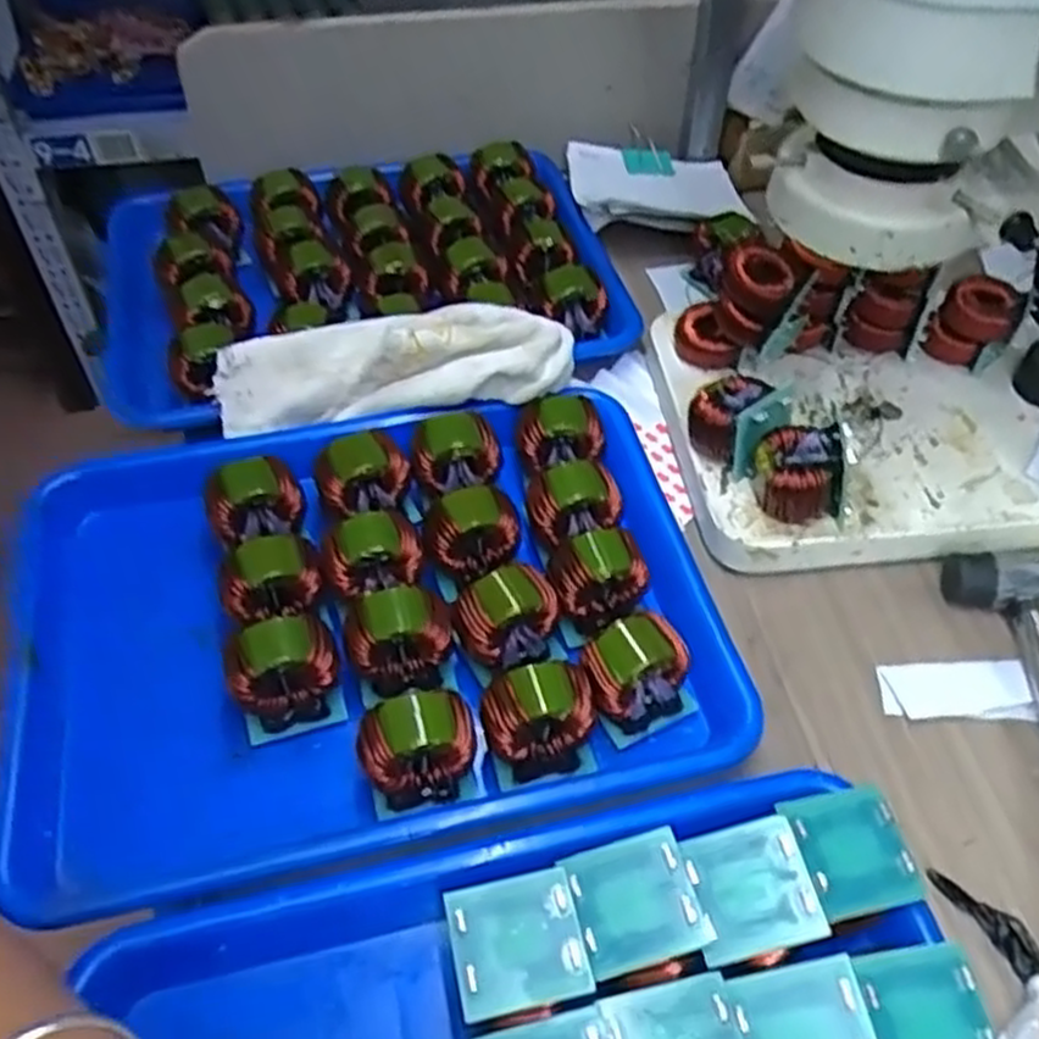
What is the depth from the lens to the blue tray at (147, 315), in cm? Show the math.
Opposite edges: (101, 362), (625, 284)
Actual size across the view ~ 35.5 cm
Apparent size = sqrt((625 - 101)**2 + (362 - 284)**2) = 530 px
Focal length ~ 930 px
Depth = focal length * actual size / apparent size = 930 * 35.5 / 530 = 62.3 cm
